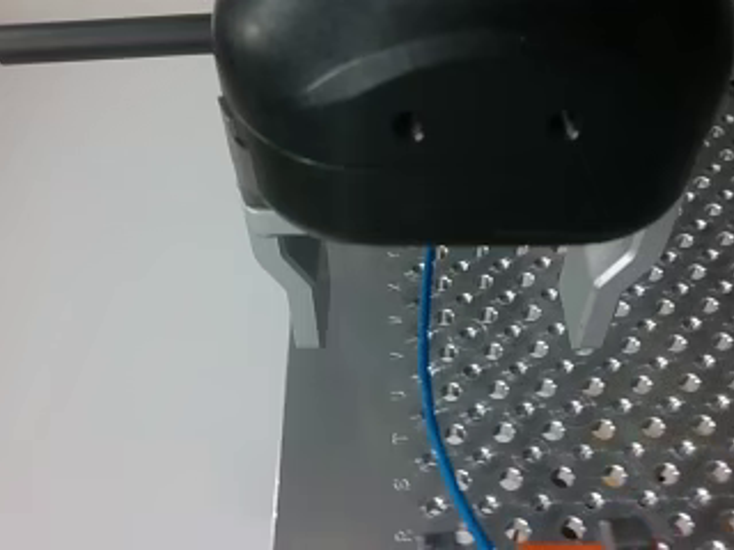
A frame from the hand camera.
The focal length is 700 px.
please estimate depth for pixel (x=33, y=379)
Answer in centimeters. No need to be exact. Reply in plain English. Looking through the camera, pixel (x=33, y=379) is about 35 cm away.
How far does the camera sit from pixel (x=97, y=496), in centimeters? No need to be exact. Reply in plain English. The camera sees pixel (x=97, y=496) at a depth of 31 cm.
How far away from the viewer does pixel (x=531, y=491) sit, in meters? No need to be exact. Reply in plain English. In this image, the depth of pixel (x=531, y=491) is roughly 0.27 m.
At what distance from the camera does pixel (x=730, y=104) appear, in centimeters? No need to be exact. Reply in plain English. The distance from the camera to pixel (x=730, y=104) is 40 cm.
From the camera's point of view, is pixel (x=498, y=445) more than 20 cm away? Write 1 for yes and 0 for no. 1
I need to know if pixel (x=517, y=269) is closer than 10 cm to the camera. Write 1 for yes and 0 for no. 0
